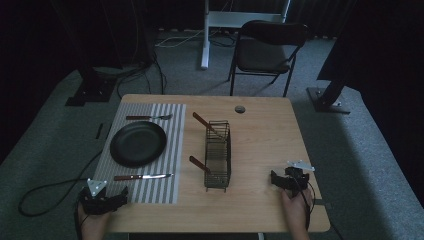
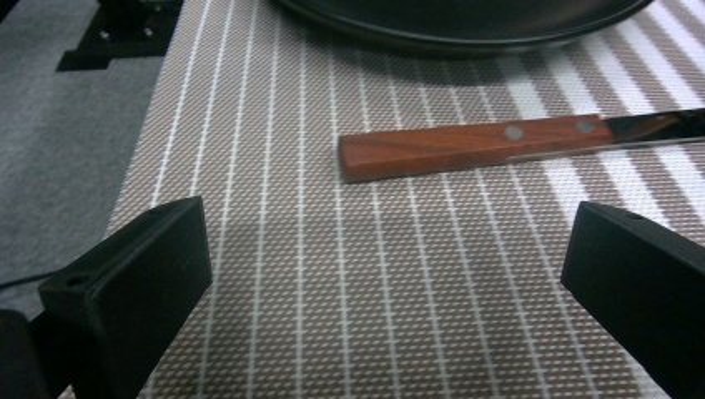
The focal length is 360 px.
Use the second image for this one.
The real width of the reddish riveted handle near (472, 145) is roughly 14 millimetres.
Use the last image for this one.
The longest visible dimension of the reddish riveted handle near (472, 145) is 98 millimetres.
